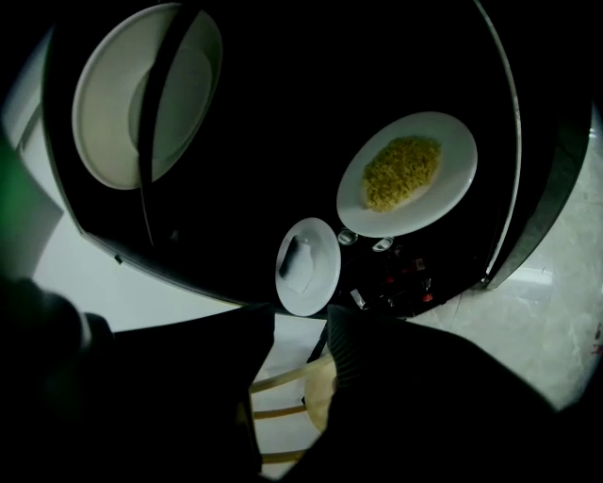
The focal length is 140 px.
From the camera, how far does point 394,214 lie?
0.10 metres

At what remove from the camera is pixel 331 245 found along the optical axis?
15.2 cm

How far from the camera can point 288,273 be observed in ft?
0.63

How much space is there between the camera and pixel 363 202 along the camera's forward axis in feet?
0.45

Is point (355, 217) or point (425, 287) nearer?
point (355, 217)

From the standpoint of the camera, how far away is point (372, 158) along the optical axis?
143 millimetres

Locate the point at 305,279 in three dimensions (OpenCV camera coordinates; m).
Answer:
(0.006, 0.051, 0.171)

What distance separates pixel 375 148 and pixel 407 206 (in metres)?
0.10

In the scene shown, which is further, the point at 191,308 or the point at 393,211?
the point at 191,308

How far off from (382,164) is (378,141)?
0.152 ft

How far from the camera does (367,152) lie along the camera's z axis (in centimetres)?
15.3

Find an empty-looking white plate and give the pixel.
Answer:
(138, 94)

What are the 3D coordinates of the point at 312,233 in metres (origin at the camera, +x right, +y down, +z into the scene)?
(0.015, -0.006, 0.180)

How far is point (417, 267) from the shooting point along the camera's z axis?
340 mm

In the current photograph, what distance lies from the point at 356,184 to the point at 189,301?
0.72 m

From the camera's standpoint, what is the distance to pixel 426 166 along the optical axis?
0.278 feet

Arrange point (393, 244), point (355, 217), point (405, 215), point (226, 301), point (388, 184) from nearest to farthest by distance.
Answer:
point (405, 215), point (388, 184), point (355, 217), point (226, 301), point (393, 244)

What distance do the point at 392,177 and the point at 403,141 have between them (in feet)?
0.15
